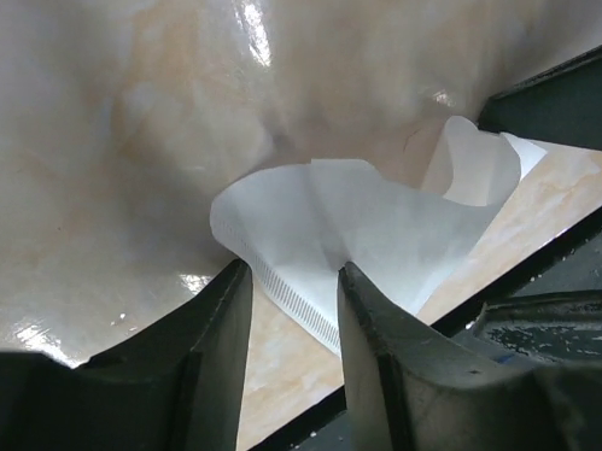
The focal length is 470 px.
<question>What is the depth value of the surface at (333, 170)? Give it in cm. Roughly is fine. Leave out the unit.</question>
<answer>15</answer>
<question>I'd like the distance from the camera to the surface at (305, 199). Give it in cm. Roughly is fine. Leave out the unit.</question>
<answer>15</answer>
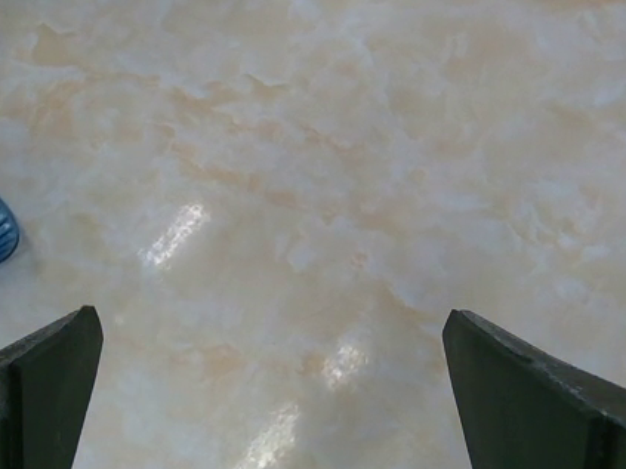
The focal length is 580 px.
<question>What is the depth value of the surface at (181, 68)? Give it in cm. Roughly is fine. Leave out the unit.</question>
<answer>34</answer>
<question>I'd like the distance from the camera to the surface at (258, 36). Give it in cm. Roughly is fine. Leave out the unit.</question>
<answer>34</answer>
